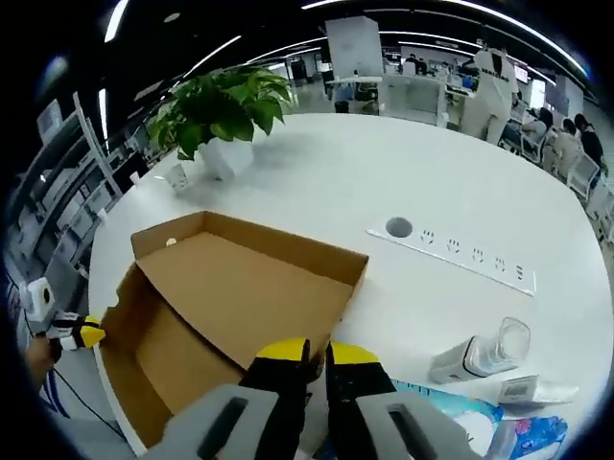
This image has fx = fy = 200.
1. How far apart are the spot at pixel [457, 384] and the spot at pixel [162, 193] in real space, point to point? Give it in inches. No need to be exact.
37
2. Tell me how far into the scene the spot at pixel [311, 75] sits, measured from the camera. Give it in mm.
4044
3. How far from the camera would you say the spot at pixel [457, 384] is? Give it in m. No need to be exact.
0.14
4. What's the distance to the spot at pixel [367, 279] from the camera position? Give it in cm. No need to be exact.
24
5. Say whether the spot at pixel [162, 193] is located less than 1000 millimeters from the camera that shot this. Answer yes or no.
yes
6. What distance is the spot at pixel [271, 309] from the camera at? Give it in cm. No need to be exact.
18
